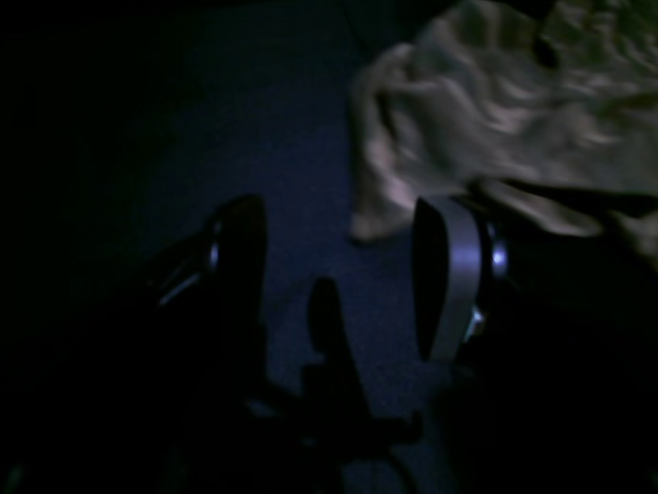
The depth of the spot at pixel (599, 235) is 230 mm.
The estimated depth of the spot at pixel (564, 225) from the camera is 231 mm.
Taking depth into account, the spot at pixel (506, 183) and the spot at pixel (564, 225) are 44 mm apart.
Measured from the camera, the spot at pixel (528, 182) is 235 mm away.
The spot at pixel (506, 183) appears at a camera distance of 239 mm.
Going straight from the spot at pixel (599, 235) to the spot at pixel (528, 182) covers 55 mm.
